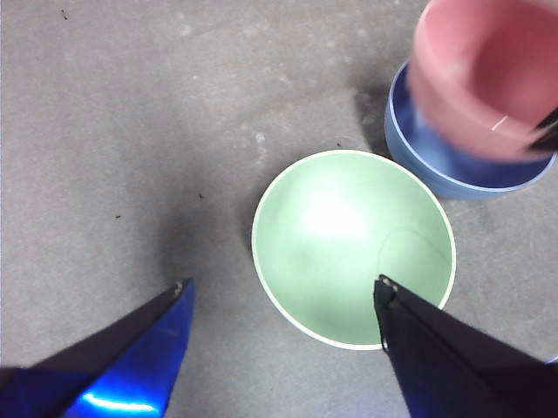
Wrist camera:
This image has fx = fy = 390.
gap between jaw tips and the green bowl seen at 353,248? A rough figure will do. Tell me briefly.
Answer: My estimate: 23 centimeters.
Estimate the left/right move needed to align the gripper with the red bowl seen at 479,74. A rough figure will do. Tell me briefly.
Answer: Should be 18 centimeters to the right.
How far forward must the end effector still travel before its fingertips draw even with the red bowl seen at 479,74? A rough figure will do. Tell me briefly.
Answer: It's 28 centimeters.
